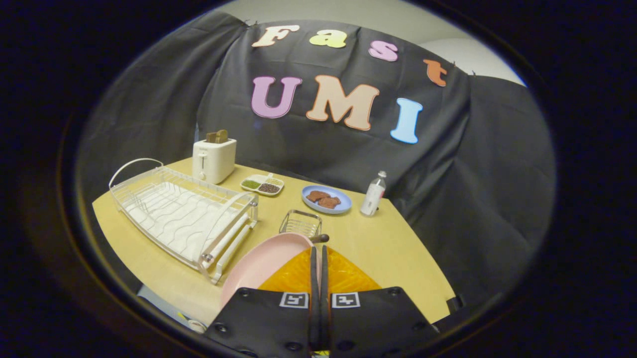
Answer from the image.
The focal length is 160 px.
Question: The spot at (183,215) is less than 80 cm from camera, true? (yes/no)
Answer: Yes.

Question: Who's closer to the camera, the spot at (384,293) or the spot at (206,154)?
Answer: spot at (384,293)

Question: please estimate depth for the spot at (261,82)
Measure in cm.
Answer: 71.5

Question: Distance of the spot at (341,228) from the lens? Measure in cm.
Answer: 49.8

